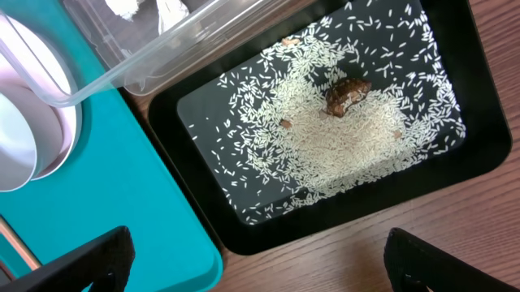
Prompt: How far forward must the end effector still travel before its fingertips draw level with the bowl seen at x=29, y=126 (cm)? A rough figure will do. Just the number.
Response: 16

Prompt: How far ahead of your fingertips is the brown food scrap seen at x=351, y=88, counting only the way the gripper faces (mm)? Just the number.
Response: 156

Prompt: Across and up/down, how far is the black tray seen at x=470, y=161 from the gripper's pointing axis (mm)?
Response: 192 to the right; 41 down

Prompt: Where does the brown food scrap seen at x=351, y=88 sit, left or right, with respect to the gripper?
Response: right

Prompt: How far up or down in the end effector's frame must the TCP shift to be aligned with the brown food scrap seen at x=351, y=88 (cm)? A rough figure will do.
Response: 2 up

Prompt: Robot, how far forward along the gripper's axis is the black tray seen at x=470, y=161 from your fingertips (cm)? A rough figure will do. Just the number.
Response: 14

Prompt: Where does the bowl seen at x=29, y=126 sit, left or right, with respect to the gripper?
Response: left

